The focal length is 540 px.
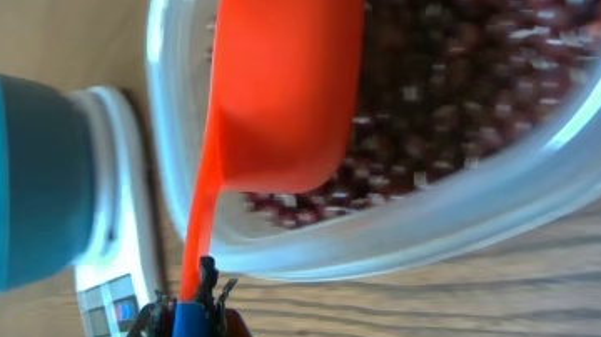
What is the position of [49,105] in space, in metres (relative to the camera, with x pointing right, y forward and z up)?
(-0.174, 0.353, 0.043)

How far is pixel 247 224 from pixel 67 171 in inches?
8.58

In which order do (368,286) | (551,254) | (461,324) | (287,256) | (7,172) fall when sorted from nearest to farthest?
(287,256), (551,254), (461,324), (368,286), (7,172)

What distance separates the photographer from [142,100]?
40.4cm

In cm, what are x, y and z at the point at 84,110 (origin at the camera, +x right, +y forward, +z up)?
(-15.9, 38.0, 4.2)

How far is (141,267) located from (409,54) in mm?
266

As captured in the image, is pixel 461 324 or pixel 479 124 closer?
pixel 479 124

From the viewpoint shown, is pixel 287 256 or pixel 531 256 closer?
pixel 287 256

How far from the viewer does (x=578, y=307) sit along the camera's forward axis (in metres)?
0.161

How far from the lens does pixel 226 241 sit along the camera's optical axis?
0.551ft

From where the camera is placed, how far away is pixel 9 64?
2.674 feet

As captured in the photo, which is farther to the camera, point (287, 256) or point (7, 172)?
point (7, 172)

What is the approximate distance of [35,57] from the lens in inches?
28.73

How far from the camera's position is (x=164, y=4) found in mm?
189

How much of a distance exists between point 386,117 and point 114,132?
274mm

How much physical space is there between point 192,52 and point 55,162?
0.621ft

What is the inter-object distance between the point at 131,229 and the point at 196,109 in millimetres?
200

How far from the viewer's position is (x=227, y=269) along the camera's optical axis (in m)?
0.164

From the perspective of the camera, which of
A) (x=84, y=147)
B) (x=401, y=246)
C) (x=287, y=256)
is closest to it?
(x=401, y=246)

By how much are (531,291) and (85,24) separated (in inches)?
19.32

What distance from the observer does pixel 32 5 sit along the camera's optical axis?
0.667 m

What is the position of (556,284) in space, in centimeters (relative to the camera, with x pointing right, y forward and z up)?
(6.9, 16.5, -3.1)

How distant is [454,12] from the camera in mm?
144
